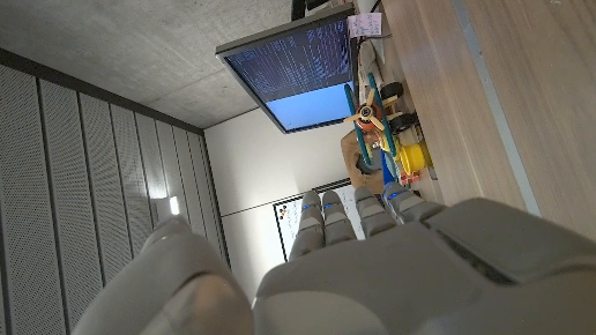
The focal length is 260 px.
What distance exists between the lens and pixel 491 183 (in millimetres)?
330

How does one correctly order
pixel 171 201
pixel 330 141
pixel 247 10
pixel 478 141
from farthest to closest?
pixel 330 141 > pixel 171 201 > pixel 247 10 > pixel 478 141

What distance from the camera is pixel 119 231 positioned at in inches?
58.16

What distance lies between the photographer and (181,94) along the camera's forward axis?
1966 millimetres

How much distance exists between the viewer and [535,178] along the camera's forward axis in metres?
0.251

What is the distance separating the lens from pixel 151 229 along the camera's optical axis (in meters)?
1.711

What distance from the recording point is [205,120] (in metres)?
2.511

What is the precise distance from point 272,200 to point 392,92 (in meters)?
1.810

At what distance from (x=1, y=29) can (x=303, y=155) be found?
1955 millimetres

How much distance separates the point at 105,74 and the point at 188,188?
0.986m

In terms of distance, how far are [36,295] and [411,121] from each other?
1.590m

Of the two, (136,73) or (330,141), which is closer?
(136,73)

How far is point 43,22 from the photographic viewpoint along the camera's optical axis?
1.097 meters

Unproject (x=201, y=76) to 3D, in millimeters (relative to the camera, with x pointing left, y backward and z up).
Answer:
(703, -1833, 601)

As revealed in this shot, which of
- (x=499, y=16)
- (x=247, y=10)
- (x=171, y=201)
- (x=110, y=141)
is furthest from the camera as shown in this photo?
(x=171, y=201)

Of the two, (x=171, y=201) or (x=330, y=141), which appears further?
(x=330, y=141)

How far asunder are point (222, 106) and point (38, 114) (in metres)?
1.306

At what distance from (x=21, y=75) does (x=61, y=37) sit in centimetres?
27.0

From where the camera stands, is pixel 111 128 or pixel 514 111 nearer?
pixel 514 111

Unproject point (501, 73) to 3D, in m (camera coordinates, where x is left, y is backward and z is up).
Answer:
(-0.194, -0.260, 0.082)

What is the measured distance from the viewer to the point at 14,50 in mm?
1174

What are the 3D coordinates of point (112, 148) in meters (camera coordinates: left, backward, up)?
(1.199, -1.585, 0.112)

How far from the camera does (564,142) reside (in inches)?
8.24
